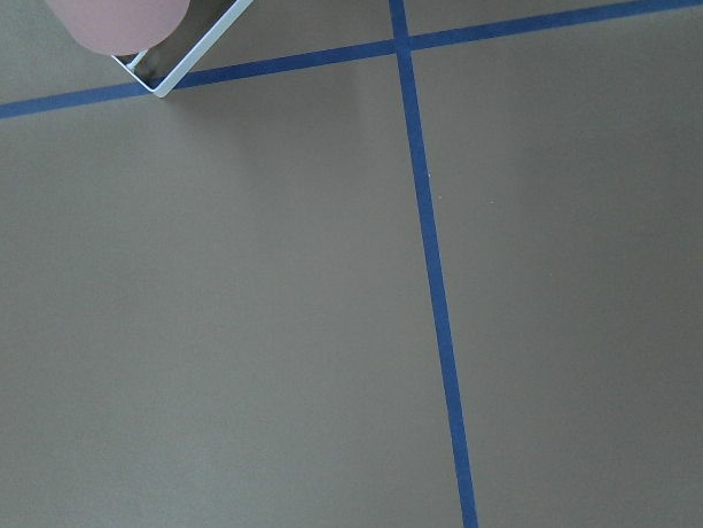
Tell me how far into the scene pixel [8, 153] sits, measured from the camera.
about 37.9 centimeters
Compute the depth of pixel [543, 488] in camera coordinates.
about 37.1 centimeters
Say the depth of pixel [149, 147].
about 37.5 centimeters
Is the gap between the camera and pixel [467, 132] smaller than 20 centimeters? (yes/no)
no
For this image, determine the depth of pixel [484, 10].
about 36.4 centimeters
Need depth of pixel [203, 264] from the camera.
about 37.6 centimeters
